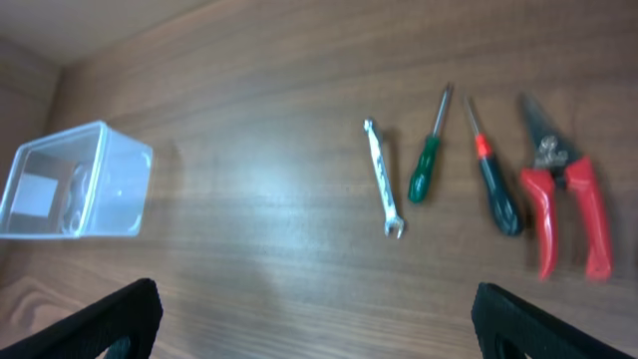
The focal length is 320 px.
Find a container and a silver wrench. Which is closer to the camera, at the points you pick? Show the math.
Container: at (74, 197), depth: about 67.4 cm
Silver wrench: at (395, 222), depth: about 33.8 cm
Comparison: 33.8 < 67.4
Answer: silver wrench
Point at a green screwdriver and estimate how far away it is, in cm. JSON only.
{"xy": [422, 176], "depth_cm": 32.5}
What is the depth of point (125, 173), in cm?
52.6
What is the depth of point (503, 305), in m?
0.080
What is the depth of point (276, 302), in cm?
38.7
